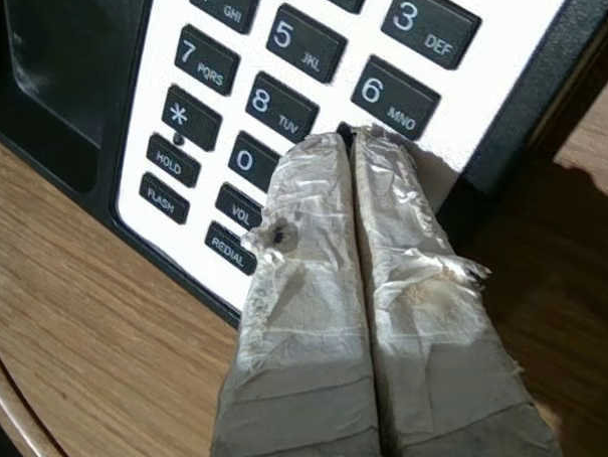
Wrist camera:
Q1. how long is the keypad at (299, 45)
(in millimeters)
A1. 15 mm

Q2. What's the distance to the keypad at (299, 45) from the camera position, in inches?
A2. 4.8 in

